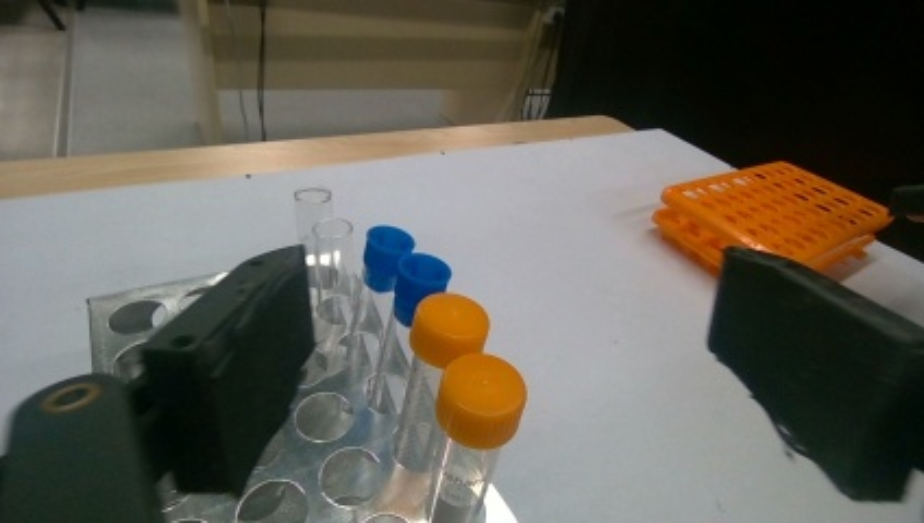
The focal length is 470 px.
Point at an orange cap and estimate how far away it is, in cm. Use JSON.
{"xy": [482, 386], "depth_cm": 10.7}
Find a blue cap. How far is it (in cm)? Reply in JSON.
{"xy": [426, 273], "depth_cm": 14.4}
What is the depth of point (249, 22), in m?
1.325
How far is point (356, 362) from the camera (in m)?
0.178
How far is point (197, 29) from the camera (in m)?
1.333
